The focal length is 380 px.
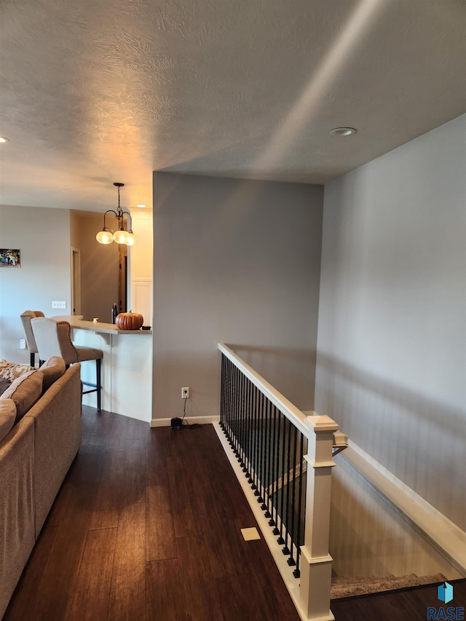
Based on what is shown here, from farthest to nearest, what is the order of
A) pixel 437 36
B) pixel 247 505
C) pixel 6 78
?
pixel 247 505
pixel 6 78
pixel 437 36

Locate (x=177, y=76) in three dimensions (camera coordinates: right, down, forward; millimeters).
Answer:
(-279, -1174, 1884)

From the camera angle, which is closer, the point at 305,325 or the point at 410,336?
the point at 410,336

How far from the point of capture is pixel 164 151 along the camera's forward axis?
9.86 feet

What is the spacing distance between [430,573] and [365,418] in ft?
3.77

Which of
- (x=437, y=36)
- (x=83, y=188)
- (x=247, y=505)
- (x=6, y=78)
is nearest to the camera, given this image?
(x=437, y=36)

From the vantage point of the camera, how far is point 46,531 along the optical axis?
223 cm

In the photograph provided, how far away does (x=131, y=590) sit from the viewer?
1.82 m

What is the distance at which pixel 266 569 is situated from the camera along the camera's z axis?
6.49 ft

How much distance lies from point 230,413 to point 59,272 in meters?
3.94

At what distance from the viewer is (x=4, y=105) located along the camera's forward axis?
2219 millimetres

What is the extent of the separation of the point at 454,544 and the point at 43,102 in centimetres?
356

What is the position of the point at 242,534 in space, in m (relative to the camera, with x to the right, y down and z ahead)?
(0.06, 1.33, 2.25)

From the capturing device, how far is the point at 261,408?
9.18 ft

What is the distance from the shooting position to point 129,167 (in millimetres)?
3496

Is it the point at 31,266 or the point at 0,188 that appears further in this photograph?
the point at 31,266

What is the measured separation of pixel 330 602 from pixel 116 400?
3.04m

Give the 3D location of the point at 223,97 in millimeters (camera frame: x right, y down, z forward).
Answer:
(-55, -1194, 2105)

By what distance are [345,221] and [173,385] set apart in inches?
92.5

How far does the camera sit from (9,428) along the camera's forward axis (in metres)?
1.80

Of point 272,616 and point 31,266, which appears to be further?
point 31,266

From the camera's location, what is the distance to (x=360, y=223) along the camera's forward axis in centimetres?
335

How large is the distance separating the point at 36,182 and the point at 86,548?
3709mm
